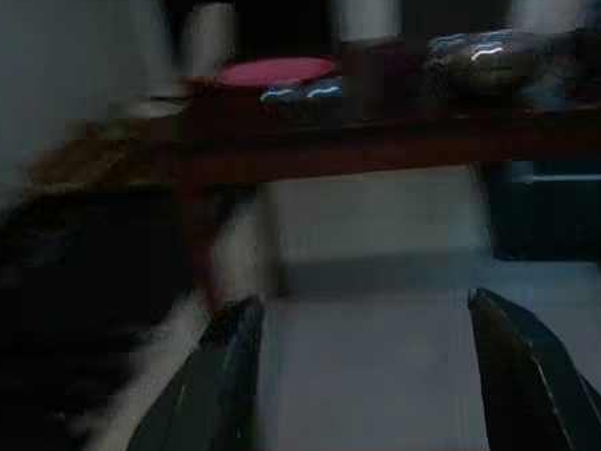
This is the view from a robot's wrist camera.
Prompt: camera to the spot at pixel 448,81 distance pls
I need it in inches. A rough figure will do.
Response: The spot at pixel 448,81 sits about 32 in away.

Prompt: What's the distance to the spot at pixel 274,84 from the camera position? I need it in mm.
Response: I'd estimate 928 mm.

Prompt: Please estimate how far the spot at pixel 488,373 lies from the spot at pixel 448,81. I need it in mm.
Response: Somewhere around 776 mm.

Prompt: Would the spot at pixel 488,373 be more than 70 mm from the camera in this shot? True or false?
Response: True.

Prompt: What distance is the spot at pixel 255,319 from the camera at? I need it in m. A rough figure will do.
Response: That's 0.10 m.

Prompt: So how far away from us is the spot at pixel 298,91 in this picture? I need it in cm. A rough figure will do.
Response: It's about 88 cm away.

